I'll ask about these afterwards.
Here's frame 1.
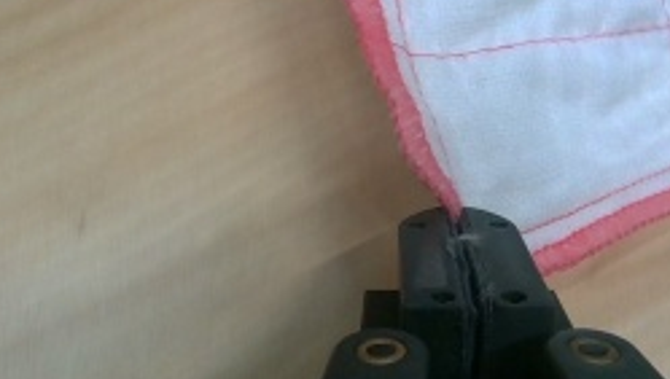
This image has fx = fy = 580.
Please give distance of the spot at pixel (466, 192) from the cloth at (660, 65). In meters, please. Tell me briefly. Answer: Estimated: 0.071 m.
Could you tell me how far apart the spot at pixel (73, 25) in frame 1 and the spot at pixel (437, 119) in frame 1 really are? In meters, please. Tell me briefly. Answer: About 0.086 m apart.
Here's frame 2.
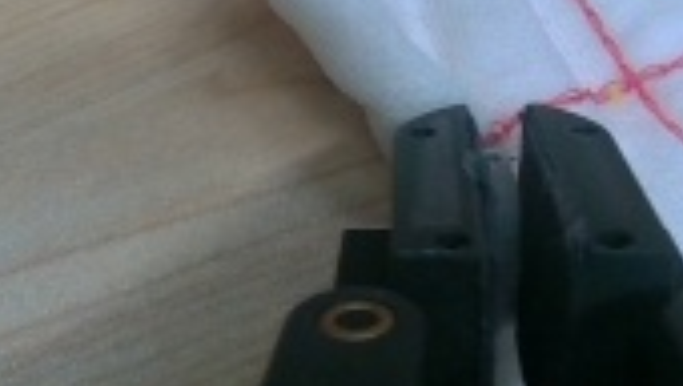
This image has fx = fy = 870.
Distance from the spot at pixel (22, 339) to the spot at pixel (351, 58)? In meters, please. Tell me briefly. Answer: Somewhere around 0.048 m.
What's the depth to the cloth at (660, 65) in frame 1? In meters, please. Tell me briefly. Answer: The cloth at (660, 65) in frame 1 sits about 0.144 m away.
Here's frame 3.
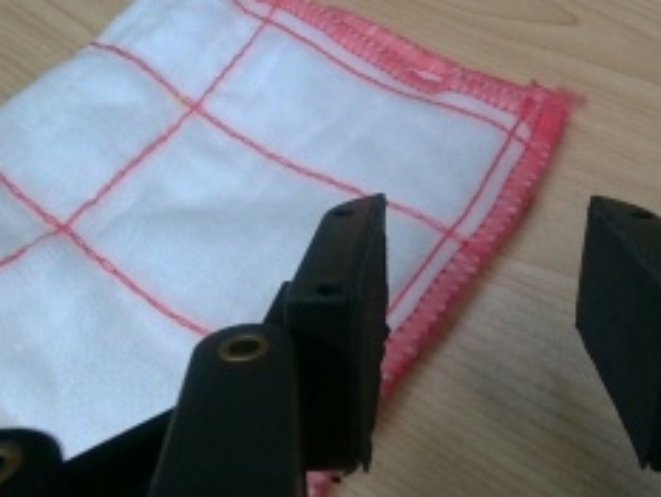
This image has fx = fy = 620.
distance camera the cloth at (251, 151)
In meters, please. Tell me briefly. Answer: The depth is 0.161 m.
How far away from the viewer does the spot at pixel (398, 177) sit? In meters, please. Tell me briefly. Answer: It's about 0.154 m away.
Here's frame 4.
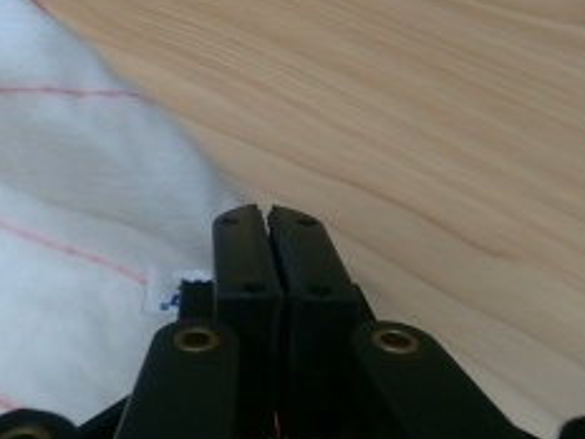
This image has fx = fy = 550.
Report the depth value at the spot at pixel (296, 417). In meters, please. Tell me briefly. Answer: Looks like 0.080 m.
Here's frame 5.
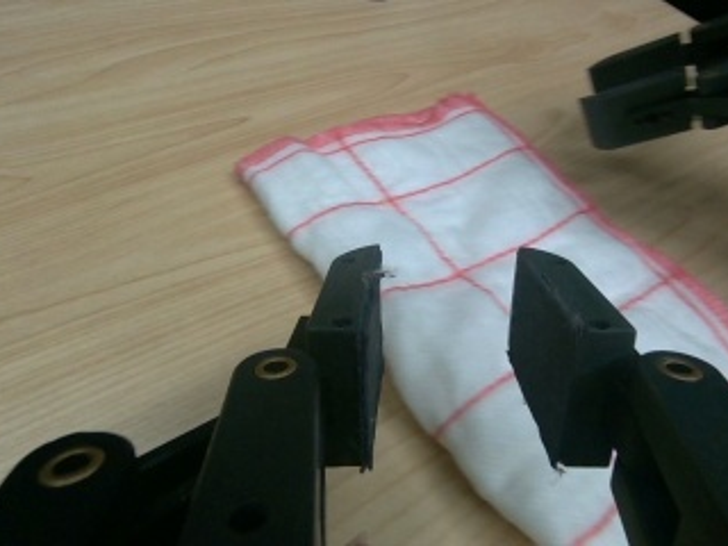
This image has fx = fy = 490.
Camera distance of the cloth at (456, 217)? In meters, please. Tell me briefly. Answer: 0.201 m or so.
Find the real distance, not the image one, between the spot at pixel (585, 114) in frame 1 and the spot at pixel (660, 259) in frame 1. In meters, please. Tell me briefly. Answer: My estimate is 0.037 m.
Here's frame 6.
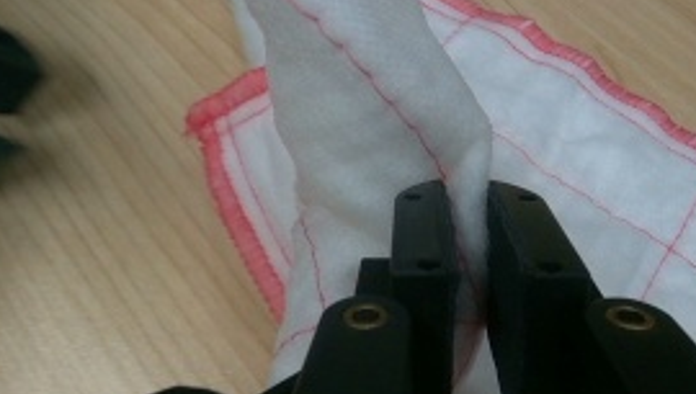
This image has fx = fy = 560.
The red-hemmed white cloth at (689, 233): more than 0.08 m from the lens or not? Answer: yes
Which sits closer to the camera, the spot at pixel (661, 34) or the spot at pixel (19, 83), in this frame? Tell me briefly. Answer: The spot at pixel (19, 83) sits closer.
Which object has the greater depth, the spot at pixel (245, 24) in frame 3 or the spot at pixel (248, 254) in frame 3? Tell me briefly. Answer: The spot at pixel (245, 24) in frame 3 is the more distant one.
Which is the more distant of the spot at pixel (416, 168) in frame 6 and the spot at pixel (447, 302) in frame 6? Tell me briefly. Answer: The spot at pixel (416, 168) in frame 6 is the more distant one.
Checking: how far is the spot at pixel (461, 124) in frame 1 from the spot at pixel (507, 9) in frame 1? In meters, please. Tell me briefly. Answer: It's about 0.037 m.
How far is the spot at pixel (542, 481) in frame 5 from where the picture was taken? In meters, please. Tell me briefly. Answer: Maybe 0.131 m.
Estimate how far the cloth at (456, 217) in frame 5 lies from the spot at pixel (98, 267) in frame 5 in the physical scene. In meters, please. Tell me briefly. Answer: ~0.134 m
